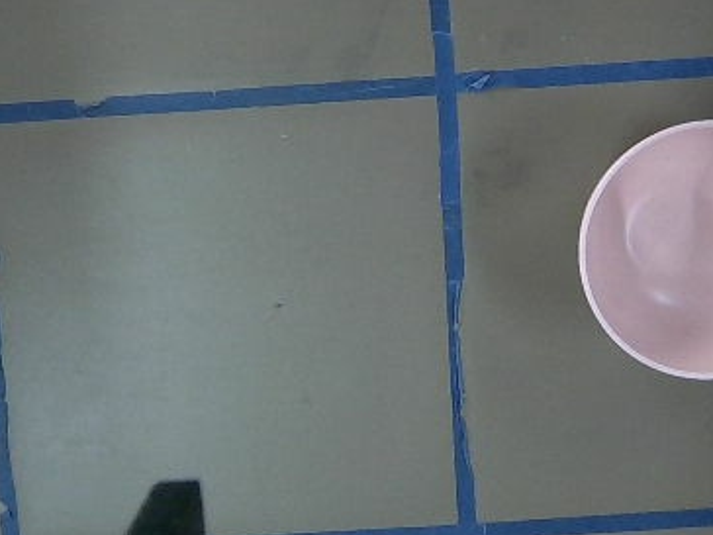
Say how far the tool tip is from the bowl at x=710, y=224. Give it in inches.
About 13.2 inches.
